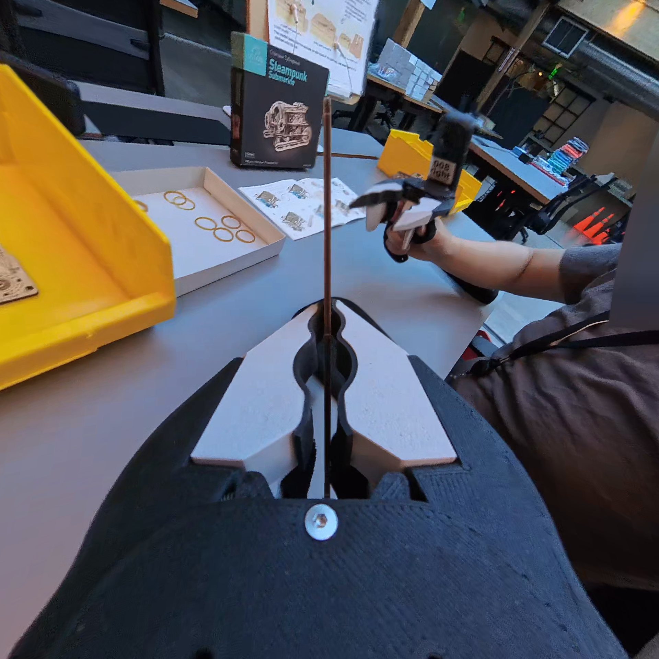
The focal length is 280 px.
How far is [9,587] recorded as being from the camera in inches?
5.89

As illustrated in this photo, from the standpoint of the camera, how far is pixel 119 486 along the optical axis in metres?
0.060

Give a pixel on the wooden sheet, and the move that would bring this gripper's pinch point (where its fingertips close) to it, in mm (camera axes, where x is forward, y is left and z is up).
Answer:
(326,199), offset (-16, 1, 50)

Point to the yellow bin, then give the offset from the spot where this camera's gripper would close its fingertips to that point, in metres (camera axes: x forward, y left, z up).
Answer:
(82, 249), offset (0.129, 0.252, 0.067)

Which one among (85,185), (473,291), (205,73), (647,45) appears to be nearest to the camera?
(85,185)

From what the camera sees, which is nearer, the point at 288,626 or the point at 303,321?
the point at 288,626

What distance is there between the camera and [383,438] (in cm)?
6.9

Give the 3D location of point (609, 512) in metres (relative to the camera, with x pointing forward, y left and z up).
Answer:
(0.286, -0.290, -0.190)

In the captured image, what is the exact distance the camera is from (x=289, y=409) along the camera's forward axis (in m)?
0.077

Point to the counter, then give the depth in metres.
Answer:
(107, 374), 0.230 metres

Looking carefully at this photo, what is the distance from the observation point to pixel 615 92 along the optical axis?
487.5 cm

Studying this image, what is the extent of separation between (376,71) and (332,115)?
1303mm

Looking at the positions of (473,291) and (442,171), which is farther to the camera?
(473,291)

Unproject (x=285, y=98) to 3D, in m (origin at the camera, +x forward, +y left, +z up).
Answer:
(0.496, 0.080, 0.414)

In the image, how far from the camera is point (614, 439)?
0.965 ft

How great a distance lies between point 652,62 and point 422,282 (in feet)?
25.157

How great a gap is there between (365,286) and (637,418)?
35.4cm

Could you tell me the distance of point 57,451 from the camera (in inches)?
7.45

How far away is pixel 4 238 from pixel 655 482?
0.657 m

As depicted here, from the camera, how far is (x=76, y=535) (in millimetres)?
170
